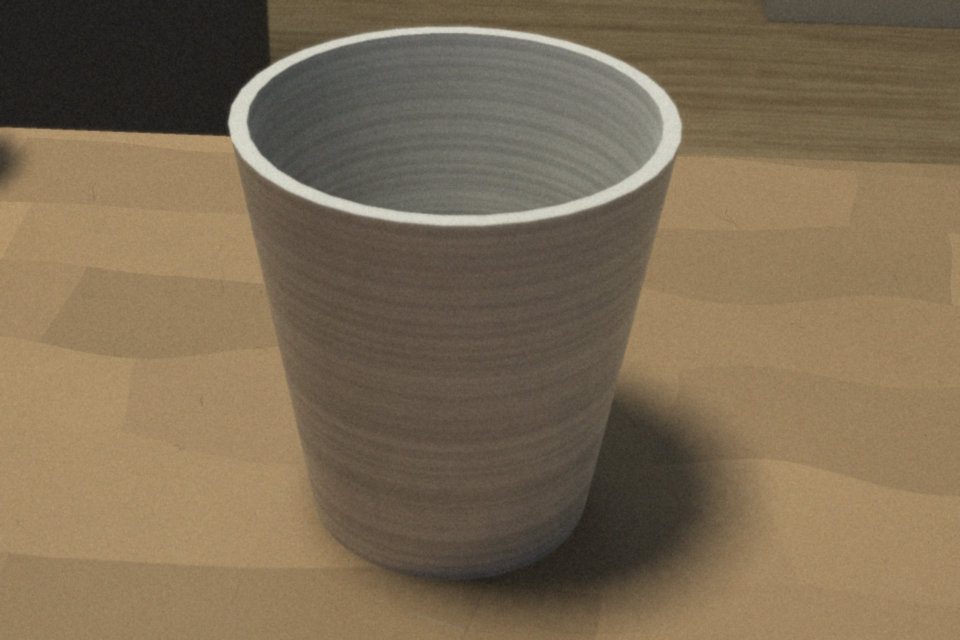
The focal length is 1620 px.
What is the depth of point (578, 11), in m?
2.716
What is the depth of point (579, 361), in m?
0.270
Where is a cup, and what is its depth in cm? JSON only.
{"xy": [452, 315], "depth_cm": 25.3}
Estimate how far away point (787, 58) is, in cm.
257.1
